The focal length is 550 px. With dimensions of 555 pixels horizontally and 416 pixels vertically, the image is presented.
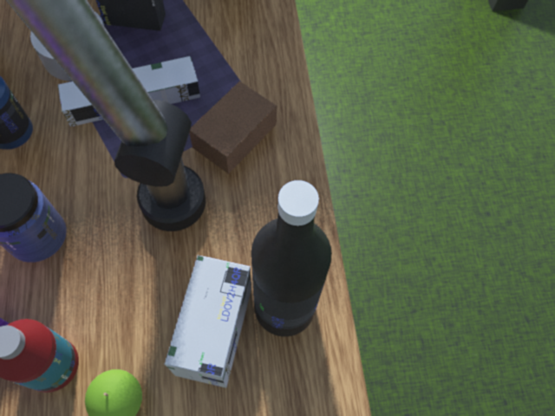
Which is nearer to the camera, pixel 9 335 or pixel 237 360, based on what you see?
pixel 9 335

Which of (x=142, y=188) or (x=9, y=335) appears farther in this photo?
(x=142, y=188)

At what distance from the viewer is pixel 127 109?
1.706ft

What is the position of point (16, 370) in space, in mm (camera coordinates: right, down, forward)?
(-259, 161, 543)

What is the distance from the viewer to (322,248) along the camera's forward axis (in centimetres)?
48.9

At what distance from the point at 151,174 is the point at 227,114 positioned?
0.191 m

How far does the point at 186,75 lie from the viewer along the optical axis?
785 mm

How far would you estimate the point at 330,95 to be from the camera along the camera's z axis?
197.4cm

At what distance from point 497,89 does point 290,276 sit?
1781mm

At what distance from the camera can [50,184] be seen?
2.455ft

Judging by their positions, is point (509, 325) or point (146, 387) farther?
point (509, 325)

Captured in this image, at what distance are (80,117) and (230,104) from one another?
0.215 m

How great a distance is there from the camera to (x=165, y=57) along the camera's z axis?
84.6 centimetres

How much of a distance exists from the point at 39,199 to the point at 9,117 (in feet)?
0.528

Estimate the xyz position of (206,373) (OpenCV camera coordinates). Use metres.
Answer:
(-0.073, 0.171, 0.567)

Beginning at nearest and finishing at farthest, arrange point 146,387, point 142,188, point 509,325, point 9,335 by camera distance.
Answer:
point 9,335 < point 146,387 < point 142,188 < point 509,325

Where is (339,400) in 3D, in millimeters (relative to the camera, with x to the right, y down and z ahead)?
(72, 224, 636)

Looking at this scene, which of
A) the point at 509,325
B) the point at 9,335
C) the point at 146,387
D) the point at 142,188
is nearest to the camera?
the point at 9,335

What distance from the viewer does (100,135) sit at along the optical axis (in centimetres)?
78.3

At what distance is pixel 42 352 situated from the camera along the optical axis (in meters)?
0.555

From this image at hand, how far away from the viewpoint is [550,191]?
1826 millimetres

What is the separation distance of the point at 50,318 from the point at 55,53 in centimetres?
35.4

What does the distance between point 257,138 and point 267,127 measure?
0.023 meters
